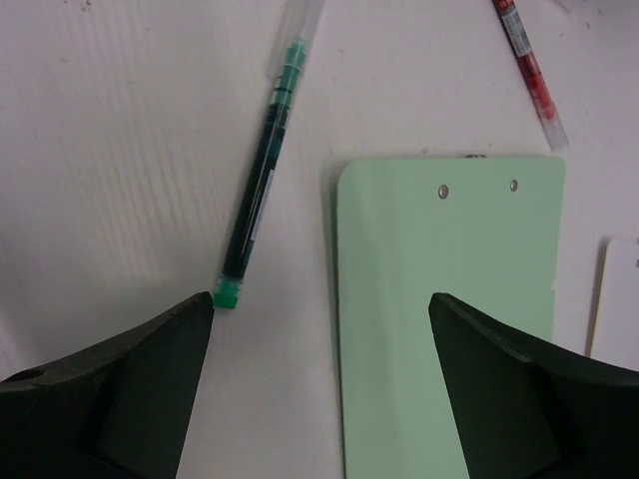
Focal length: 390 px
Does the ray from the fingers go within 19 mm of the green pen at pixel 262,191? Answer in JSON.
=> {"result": false}
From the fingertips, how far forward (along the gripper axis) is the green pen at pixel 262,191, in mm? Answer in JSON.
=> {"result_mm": 40}
